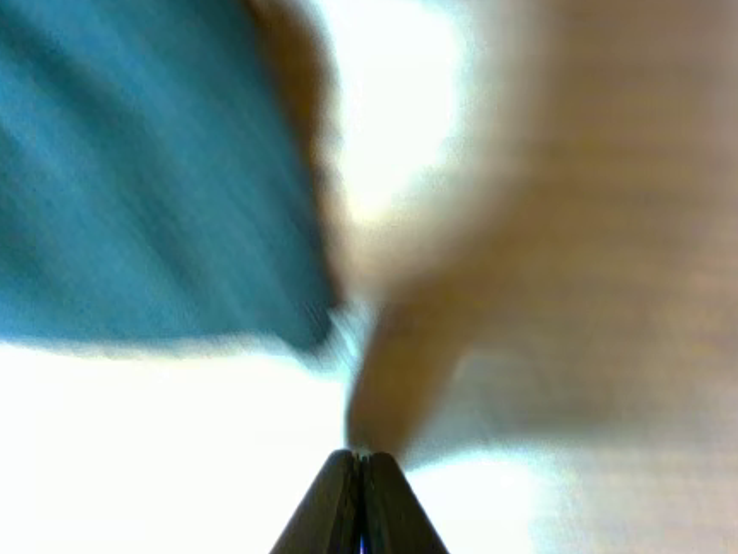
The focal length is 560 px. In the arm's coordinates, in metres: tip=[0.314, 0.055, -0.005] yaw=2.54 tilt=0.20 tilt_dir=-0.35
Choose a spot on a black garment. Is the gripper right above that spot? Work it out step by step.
Black garment: at (65, 197)
Where the gripper would land: (364, 457)
Error right in the picture ~ -0.049 m
Error up in the picture ~ 0.046 m
Picture right, in the arm's axes = (cos(yaw), sin(yaw)) = (cos(2.54), sin(2.54)) = (-0.824, 0.566)
Picture up, in the arm's axes = (-sin(yaw), cos(yaw)) = (-0.566, -0.824)
Move = error right * picture right + error up * picture up = -0.049 * (-0.824, 0.566) + 0.046 * (-0.566, -0.824) = (0.014, -0.066) m
New position = tip + move = (0.314, 0.055) + (0.014, -0.066) = (0.328, -0.011) m
Distance to move = sqrt(0.014**2 + (-0.066)**2) = 0.067 m
Lined up (within 0.02 m)? 0.067 >= 0.02, so no
